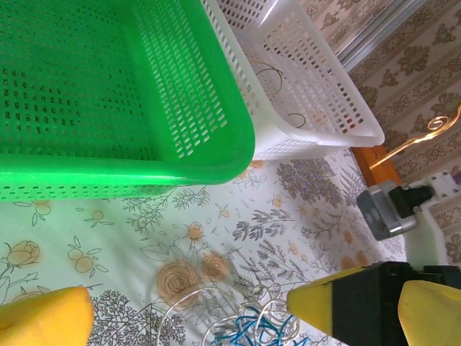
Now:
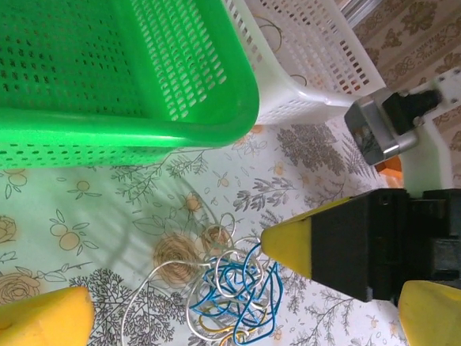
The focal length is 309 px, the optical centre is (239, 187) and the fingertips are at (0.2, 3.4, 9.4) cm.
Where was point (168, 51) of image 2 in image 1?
[177, 97]
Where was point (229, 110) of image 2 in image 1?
[228, 152]
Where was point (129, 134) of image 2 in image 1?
[139, 175]
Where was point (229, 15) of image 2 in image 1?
[231, 67]
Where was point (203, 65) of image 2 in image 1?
[207, 110]
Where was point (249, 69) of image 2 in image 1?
[247, 115]
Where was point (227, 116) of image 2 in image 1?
[226, 158]
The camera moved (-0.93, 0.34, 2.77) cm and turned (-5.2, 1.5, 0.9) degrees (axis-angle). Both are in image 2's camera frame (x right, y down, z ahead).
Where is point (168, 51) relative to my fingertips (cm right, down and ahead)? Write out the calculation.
Match in image 1: (177, 97)
Lens distortion: small
With the camera's turn undone = (177, 97) rotated by (5.2, -1.5, -0.9) degrees = (165, 66)
Parallax in y = 66 - 51 = 15 px
Pixels from centre = 66 - 187 = -121 px
Depth = (focal length * move down - pixels from centre * move ahead) / parallax = (309 * 0.34 - (-121) * 2.77) / 15 = (105.06 - (-335.17)) / 15 = 440.23 / 15 = 29.3 cm
Right of the camera = (x - centre x) * depth / focal length = (168 - 239) * 29.3 / 309 = -6.7 cm
Down from the camera = (y - centre y) * depth / focal length = (51 - 187) * 29.3 / 309 = -12.9 cm
Offset = (right, down, depth) - fingertips = (-6.7, -12.9, 29.3) - (0.2, 3.4, 9.4) = (-6.9, -16.3, 19.9) cm
Between the fingers? no
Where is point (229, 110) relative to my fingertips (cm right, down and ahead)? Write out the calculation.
Match in image 1: (228, 152)
Lens distortion: small
With the camera's turn undone = (228, 152) rotated by (5.2, -1.5, -0.9) degrees = (219, 123)
Parallax in y = 123 - 110 = 13 px
Pixels from centre = 123 - 187 = -64 px
Depth = (focal length * move down - pixels from centre * move ahead) / parallax = (309 * 0.34 - (-64) * 2.77) / 13 = (105.06 - (-177.28)) / 13 = 282.34 / 13 = 21.7 cm
Right of the camera = (x - centre x) * depth / focal length = (229 - 239) * 21.7 / 309 = -0.7 cm
Down from the camera = (y - centre y) * depth / focal length = (110 - 187) * 21.7 / 309 = -5.4 cm
Offset = (right, down, depth) - fingertips = (-0.7, -5.4, 21.7) - (0.2, 3.4, 9.4) = (-0.9, -8.8, 12.3) cm
Between the fingers? no
